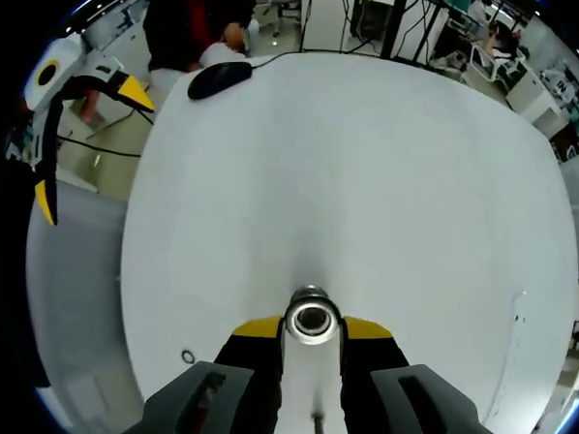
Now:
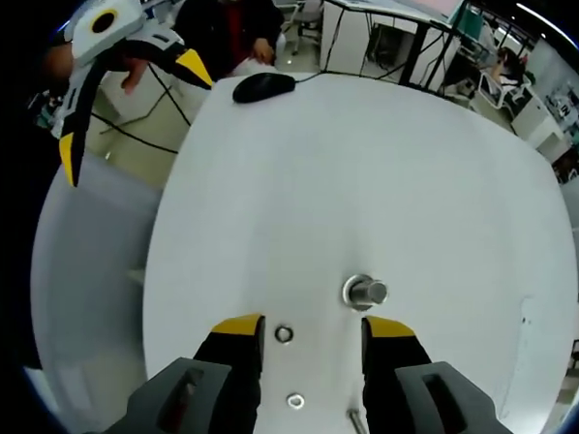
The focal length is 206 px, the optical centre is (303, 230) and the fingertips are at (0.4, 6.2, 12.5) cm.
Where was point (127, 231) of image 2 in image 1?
[100, 247]
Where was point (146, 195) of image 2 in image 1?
[113, 210]
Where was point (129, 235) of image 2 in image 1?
[103, 248]
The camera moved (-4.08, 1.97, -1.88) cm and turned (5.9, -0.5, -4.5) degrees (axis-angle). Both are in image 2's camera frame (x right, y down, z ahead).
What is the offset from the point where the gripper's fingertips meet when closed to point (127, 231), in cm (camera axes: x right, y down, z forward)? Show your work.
Match in image 1: (100, 247)
Lens distortion: too large to triangulate
Depth by eye ≈ 19.9 cm
Right of the camera ≈ -23.4 cm
Down from the camera ≈ 0.1 cm
From the fingertips = (right, down, depth) − fingertips = (-23.4, 0.1, 19.9) − (0.4, 6.2, 12.5) = (-23.8, -6.1, 7.4) cm
Between the fingers? no
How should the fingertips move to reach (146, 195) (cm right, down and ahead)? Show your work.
Match in image 1: (113, 210)
Lens distortion: too large to triangulate
Depth by eye ≈ 22.2 cm
Right of the camera ≈ -21.8 cm
Down from the camera ≈ -4.9 cm
From the fingertips = (right, down, depth) − fingertips = (-21.8, -4.9, 22.2) − (0.4, 6.2, 12.5) = (-22.2, -11.1, 9.7) cm
Between the fingers? no
